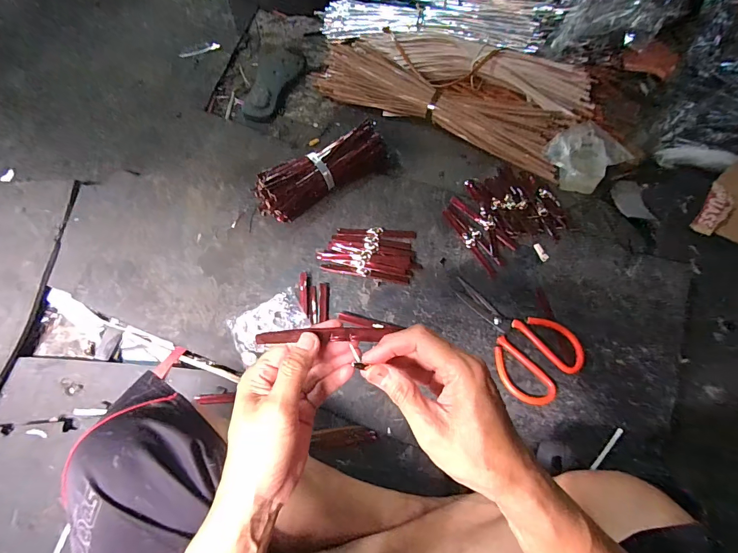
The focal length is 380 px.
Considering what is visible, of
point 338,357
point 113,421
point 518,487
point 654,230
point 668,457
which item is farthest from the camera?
point 654,230

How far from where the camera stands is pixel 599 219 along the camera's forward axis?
68.1cm

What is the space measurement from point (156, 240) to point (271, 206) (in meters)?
0.22

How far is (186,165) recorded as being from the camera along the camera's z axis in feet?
2.47

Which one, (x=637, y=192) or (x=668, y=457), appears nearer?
(x=668, y=457)

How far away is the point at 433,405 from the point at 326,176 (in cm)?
50.3

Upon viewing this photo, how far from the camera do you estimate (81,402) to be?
1.907 feet

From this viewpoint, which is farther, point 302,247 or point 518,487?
point 302,247

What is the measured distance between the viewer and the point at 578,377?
0.57m

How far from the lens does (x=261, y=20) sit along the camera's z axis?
963 mm

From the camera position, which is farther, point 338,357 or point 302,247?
point 302,247

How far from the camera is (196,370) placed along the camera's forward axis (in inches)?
23.97

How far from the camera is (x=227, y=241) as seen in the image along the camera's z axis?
0.68 metres

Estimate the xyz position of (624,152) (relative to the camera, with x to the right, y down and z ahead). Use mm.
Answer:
(465, -226, 686)

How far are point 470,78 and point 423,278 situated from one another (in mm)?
455

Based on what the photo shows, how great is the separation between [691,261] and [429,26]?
0.69 metres

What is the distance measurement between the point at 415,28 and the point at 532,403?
79.6 centimetres

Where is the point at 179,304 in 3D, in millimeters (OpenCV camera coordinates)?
(-317, 47, 630)

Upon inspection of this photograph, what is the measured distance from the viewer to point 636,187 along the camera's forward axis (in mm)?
740

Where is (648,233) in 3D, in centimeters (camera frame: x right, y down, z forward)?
(49.3, -7.6, 66.6)

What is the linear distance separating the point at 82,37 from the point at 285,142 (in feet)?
1.97

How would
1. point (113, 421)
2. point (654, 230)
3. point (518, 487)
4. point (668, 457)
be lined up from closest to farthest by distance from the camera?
point (518, 487)
point (113, 421)
point (668, 457)
point (654, 230)

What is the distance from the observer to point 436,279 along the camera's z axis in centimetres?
63.8
